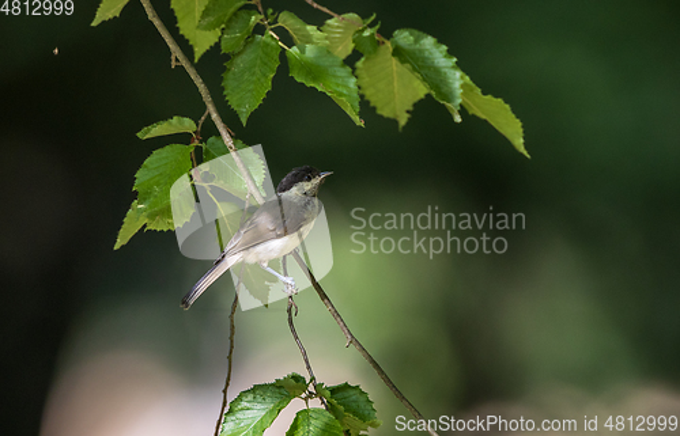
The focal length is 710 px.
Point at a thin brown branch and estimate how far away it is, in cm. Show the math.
Pixel: (298, 340)
Edges: (282, 258), (327, 409)
Size in pixels = sqrt((327 - 282)^2 + (409 - 258)^2) = 158 px
Physical size ≈ 7.7 cm
Depth = focal length * physical size / size in pixels = 710 * 7.7 / 158 = 34.6 cm
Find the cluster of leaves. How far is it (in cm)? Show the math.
Pixel: (177, 177)
Edges: (116, 241), (245, 146)
Size in pixels = sqrt((245 - 116)^2 + (241 - 146)^2) = 160 px
Physical size ≈ 8.6 cm
Depth = focal length * physical size / size in pixels = 710 * 8.6 / 160 = 38.2 cm
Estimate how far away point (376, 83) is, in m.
0.39
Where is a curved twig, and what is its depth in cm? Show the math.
Pixel: (357, 341)
Edges: (293, 251), (433, 435)
Size in pixels = sqrt((433 - 293)^2 + (435 - 251)^2) = 231 px
Physical size ≈ 11.3 cm
Depth = focal length * physical size / size in pixels = 710 * 11.3 / 231 = 34.7 cm
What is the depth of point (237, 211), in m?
0.43
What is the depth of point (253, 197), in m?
0.41
